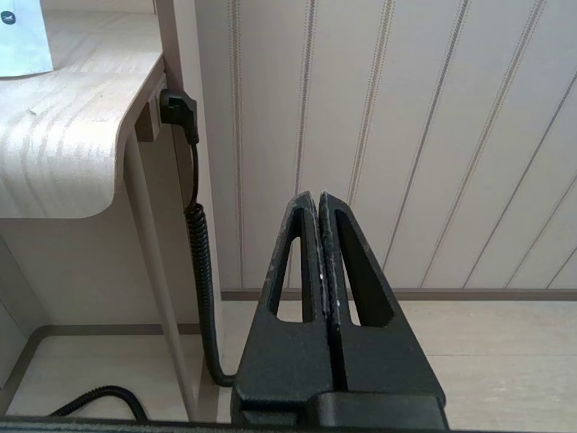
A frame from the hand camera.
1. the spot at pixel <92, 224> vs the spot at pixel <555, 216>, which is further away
The spot at pixel <555, 216>.
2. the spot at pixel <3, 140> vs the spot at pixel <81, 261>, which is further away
The spot at pixel <81, 261>.
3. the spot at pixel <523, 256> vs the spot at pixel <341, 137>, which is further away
The spot at pixel <523, 256>.
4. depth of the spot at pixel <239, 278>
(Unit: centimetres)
122.5 centimeters.
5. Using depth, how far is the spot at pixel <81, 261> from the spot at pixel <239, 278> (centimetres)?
46.3 centimeters.
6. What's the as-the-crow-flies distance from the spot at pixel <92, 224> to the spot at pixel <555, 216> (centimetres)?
117.6 centimeters.
